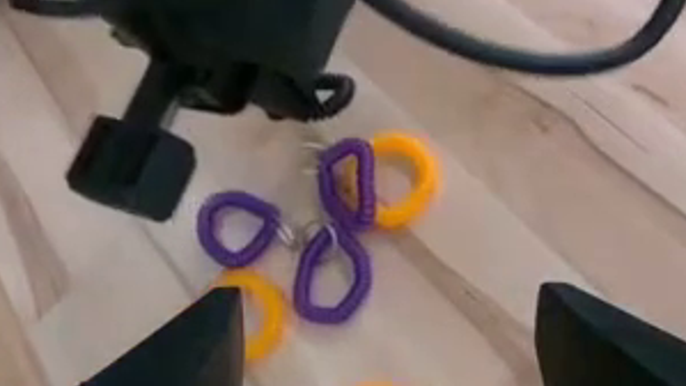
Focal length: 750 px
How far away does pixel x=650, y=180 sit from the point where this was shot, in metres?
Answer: It's about 0.370m away.
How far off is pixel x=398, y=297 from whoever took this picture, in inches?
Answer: Estimated at 15.4in.
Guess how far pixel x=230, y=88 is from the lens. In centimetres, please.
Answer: The camera is 31.2cm from pixel x=230, y=88.
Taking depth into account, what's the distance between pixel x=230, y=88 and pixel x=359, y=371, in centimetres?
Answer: 16.2cm or so.
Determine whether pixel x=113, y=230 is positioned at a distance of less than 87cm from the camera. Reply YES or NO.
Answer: YES.
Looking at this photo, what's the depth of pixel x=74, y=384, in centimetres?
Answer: Close to 43.9cm.
